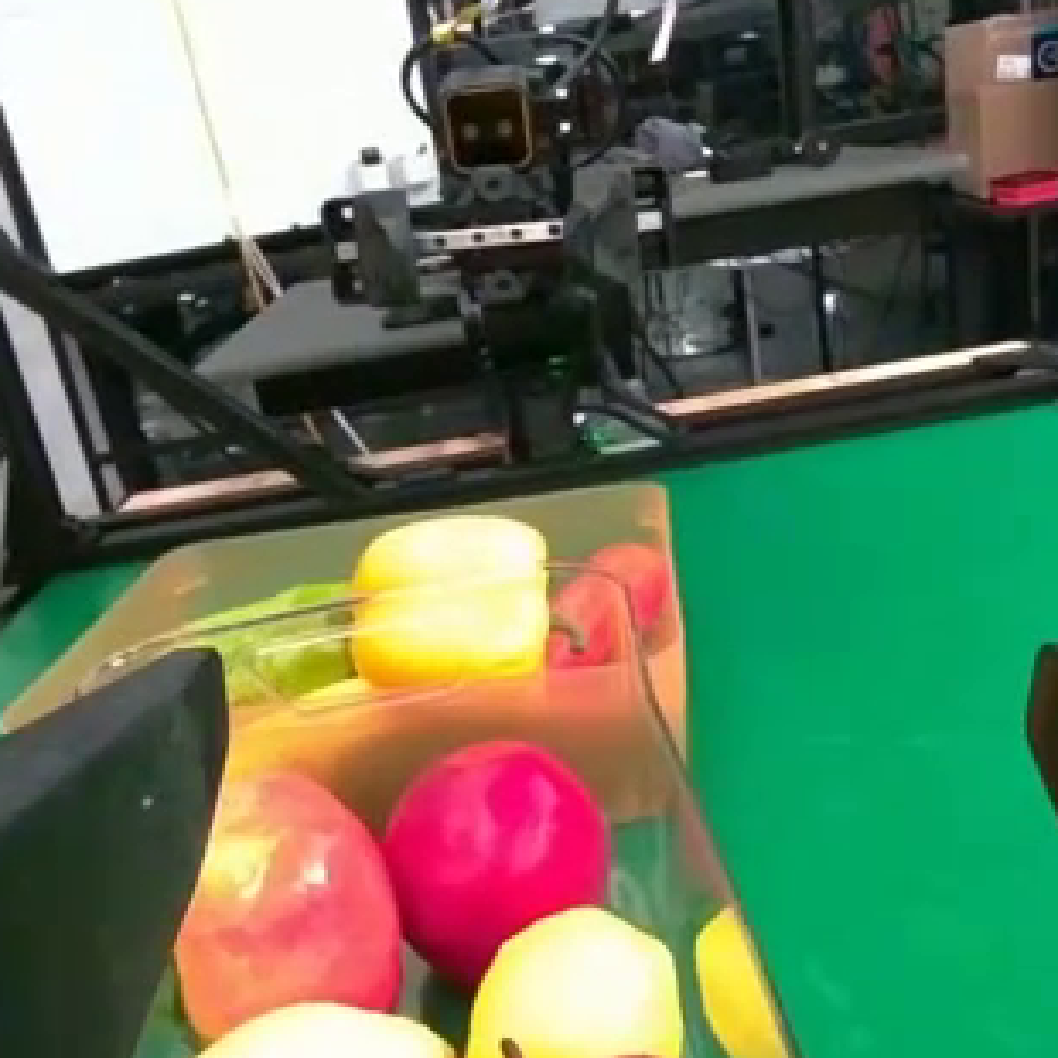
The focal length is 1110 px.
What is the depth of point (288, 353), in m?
1.124
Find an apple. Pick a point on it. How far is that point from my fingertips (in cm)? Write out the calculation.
Where the fingertips would meet: pixel (653, 695), depth ≈ 10.9 cm
Apple: pixel (496, 827), depth ≈ 31.4 cm
Forward = object depth - fingertip depth = 31.4 - 10.9 = 20.5 cm
Right of the fingertips ≈ -2.4 cm
Down from the fingertips ≈ 7.2 cm
Distance = sqrt(forward^2 + right^2 + down^2) = sqrt(20.5^2 + (-2.4)^2 + 7.2^2) = 21.9 cm
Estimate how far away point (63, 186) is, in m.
3.178
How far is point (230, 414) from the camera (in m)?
0.754
